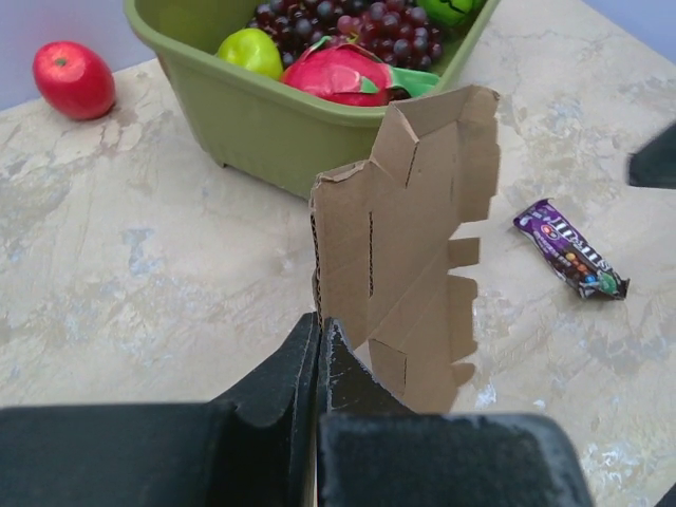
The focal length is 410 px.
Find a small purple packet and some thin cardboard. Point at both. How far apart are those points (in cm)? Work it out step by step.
Small purple packet: pixel (576, 263), depth ≈ 40.3 cm
Thin cardboard: pixel (388, 211), depth ≈ 17.9 cm
Offset across the image ≈ 21.1 cm
Depth offset = 40.3 - 17.9 = 22.4 cm
Total distance = √(offset across the image² + depth offset²) = √(21.1² + 22.4²) = 30.8 cm
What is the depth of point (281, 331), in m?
0.38
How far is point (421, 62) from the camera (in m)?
0.48
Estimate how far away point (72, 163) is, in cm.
45.0
